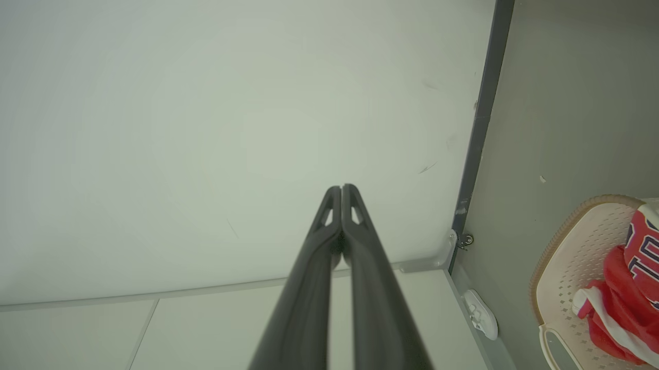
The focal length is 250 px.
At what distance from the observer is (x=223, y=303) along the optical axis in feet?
3.031

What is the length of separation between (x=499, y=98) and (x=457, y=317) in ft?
2.339

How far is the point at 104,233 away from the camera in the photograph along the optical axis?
2.582 ft

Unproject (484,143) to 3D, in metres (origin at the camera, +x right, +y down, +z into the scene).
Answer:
(0.471, -0.121, 0.763)

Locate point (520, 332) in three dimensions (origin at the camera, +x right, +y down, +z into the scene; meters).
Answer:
(0.550, 0.428, 0.706)

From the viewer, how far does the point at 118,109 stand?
0.590 meters

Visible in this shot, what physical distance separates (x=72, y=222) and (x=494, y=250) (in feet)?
4.302

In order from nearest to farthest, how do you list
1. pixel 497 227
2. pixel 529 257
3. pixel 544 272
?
pixel 544 272, pixel 529 257, pixel 497 227

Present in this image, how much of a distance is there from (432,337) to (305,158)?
2.315 feet

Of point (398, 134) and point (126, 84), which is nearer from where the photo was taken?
point (126, 84)

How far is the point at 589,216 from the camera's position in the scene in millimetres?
319

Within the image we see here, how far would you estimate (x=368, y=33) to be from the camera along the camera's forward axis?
1.862 feet

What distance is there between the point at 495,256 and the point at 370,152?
20.28 inches

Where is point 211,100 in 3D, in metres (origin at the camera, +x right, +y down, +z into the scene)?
(-0.281, -0.199, 0.606)

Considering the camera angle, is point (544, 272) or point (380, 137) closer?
point (544, 272)

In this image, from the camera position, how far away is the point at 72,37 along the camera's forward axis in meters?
0.497

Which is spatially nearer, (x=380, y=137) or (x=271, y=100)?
(x=271, y=100)

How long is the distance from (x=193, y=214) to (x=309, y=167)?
0.395 metres

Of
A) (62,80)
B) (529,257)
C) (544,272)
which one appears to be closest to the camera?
(544,272)

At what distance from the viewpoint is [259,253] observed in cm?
91.5

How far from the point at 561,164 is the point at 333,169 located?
53.3cm

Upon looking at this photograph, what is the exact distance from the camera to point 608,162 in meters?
0.416

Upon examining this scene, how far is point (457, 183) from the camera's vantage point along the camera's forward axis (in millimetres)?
848
